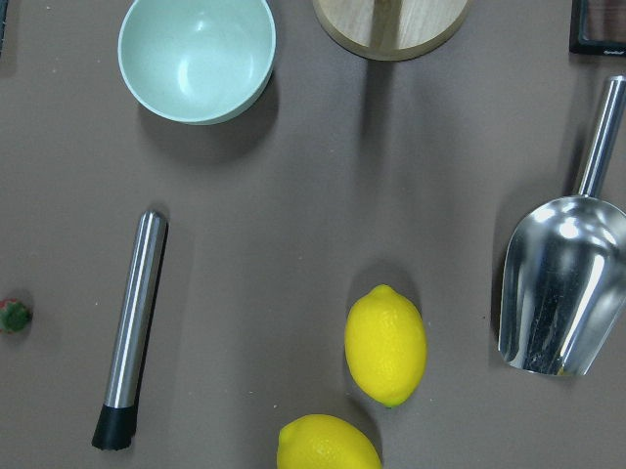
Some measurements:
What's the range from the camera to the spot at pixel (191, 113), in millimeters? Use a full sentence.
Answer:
The spot at pixel (191, 113) is at a depth of 406 mm.
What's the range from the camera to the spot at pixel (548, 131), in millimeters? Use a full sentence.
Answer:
The spot at pixel (548, 131) is at a depth of 393 mm.
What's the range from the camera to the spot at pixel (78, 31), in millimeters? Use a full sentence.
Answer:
The spot at pixel (78, 31) is at a depth of 447 mm.
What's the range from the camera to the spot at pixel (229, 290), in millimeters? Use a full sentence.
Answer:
The spot at pixel (229, 290) is at a depth of 410 mm.
